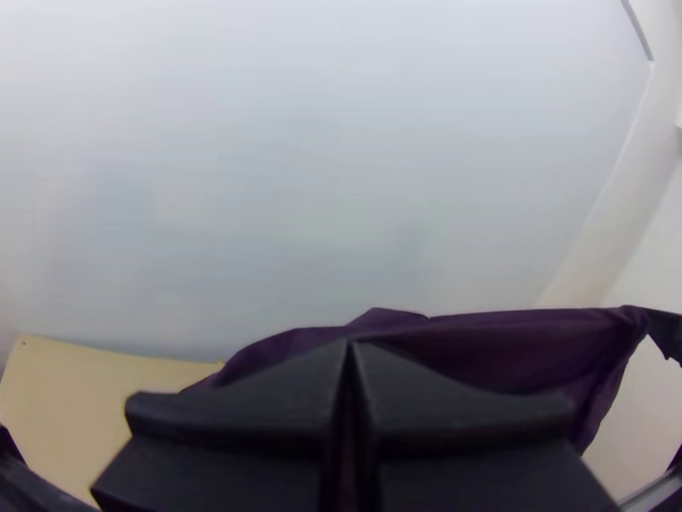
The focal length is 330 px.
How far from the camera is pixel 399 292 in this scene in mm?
611

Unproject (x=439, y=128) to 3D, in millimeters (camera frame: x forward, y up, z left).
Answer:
(457, 195, -149)

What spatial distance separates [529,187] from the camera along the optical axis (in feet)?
1.82

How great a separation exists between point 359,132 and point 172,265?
1.138 feet

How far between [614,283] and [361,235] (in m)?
1.01

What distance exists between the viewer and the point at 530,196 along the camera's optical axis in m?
0.57

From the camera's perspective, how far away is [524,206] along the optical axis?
575 millimetres

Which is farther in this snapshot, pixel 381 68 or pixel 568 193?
pixel 568 193

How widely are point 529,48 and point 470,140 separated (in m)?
0.22

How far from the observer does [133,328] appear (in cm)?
50.8

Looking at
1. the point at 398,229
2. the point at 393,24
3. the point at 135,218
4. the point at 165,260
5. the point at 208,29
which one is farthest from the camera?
the point at 398,229

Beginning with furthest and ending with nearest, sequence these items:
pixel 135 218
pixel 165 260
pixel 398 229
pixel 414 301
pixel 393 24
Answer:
pixel 414 301 > pixel 398 229 > pixel 165 260 > pixel 135 218 > pixel 393 24

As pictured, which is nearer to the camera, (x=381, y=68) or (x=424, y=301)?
(x=381, y=68)

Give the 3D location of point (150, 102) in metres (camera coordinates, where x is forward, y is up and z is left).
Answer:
(0.339, 0.200, 0.248)

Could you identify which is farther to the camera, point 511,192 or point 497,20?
point 511,192

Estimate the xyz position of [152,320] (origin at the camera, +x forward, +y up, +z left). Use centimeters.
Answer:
(50.9, -11.3, 33.9)

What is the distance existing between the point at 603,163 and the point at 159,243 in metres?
0.93

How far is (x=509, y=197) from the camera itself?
0.56 meters

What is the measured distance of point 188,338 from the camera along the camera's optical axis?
550 millimetres

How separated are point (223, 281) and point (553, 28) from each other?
75.3 centimetres

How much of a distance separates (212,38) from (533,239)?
0.70 meters

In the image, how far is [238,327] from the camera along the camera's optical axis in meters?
0.57

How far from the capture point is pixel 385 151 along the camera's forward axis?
45.8 centimetres
